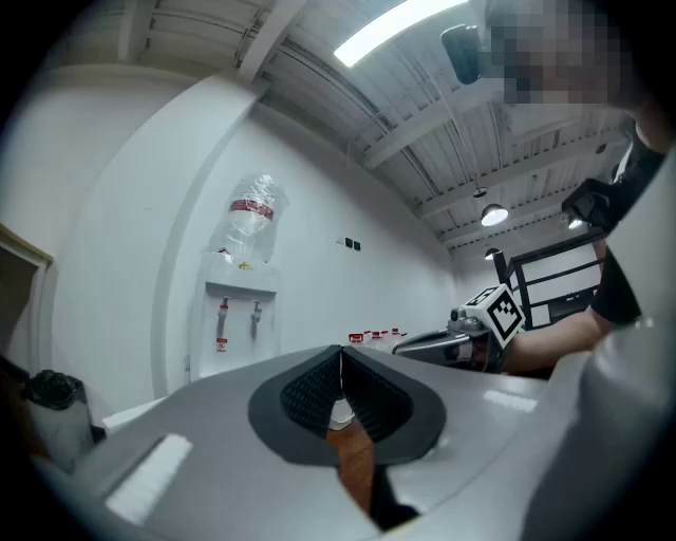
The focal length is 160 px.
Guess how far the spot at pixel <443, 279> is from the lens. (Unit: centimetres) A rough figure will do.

386 centimetres.

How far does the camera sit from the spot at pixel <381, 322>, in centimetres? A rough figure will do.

172 centimetres.

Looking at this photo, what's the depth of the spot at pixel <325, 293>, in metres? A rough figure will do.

1.32 metres.

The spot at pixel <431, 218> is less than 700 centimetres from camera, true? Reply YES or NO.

YES.

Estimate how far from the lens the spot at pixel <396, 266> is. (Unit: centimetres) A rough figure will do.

223 centimetres.

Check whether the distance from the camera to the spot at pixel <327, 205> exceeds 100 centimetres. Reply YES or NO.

YES.

